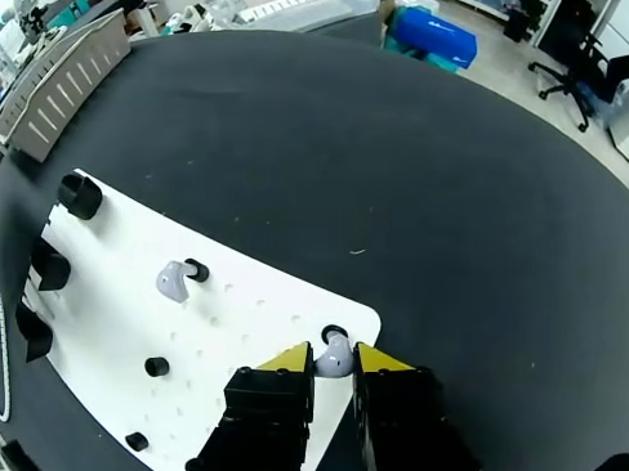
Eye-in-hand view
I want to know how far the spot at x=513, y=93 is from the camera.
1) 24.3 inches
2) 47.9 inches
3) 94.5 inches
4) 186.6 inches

2) 47.9 inches

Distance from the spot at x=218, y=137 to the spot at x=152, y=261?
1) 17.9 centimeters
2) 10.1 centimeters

2) 10.1 centimeters

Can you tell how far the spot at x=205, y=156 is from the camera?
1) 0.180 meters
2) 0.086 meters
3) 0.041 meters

1) 0.180 meters

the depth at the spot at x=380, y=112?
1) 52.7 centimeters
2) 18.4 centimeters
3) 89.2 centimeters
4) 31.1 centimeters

2) 18.4 centimeters

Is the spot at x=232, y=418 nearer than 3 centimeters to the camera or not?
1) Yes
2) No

2) No

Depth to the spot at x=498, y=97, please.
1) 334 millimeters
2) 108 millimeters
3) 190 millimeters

3) 190 millimeters

